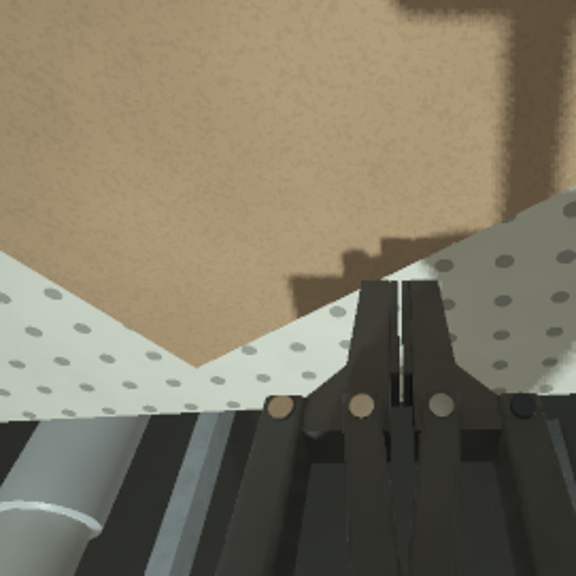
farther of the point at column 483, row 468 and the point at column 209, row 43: The point at column 483, row 468.
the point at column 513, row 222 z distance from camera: 8 inches.
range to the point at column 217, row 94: 4 inches.
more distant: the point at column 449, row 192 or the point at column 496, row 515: The point at column 496, row 515.
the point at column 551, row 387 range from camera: 11 inches.
